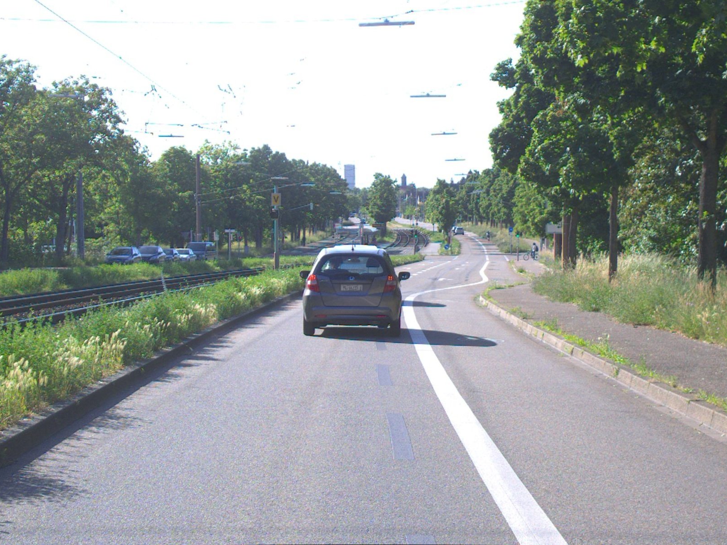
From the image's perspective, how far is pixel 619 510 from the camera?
361 inches

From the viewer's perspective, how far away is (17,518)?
865cm

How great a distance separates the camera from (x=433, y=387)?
16898 mm

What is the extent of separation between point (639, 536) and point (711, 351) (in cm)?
1301

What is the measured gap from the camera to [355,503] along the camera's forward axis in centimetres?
919

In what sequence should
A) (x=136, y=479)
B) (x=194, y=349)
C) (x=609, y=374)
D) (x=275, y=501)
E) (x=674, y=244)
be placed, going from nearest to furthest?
1. (x=275, y=501)
2. (x=136, y=479)
3. (x=609, y=374)
4. (x=194, y=349)
5. (x=674, y=244)

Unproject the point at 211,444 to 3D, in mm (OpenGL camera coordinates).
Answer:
(-1171, -1312, -11948)

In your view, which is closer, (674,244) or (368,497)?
(368,497)

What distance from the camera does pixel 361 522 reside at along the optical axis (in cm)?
874

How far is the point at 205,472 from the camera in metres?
10.3

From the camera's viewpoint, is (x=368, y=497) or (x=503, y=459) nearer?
(x=368, y=497)

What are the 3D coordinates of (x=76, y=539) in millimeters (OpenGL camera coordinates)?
(-1475, -1365, -8004)

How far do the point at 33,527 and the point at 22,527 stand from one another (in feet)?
0.27

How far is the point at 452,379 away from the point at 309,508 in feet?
29.5

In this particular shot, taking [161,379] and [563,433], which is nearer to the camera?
[563,433]

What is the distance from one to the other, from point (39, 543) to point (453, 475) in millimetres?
3421

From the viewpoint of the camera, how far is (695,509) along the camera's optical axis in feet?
30.7

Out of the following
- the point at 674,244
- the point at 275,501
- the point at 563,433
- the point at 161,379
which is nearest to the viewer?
the point at 275,501

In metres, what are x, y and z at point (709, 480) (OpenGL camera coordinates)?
(2.33, -1.39, -10.49)

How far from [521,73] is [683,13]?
37.1m

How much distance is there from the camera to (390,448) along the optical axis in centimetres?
1174

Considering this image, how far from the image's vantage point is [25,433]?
11.2 metres

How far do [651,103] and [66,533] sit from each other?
19902mm
